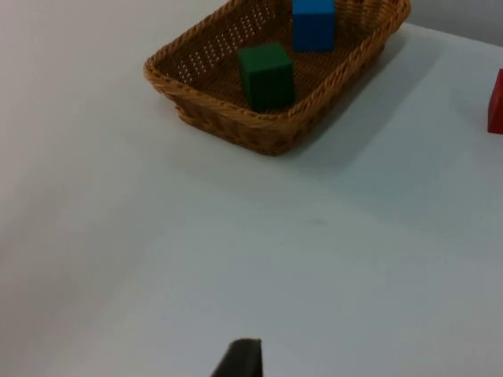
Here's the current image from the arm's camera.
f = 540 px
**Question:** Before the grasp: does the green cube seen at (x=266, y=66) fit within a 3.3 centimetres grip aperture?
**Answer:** no

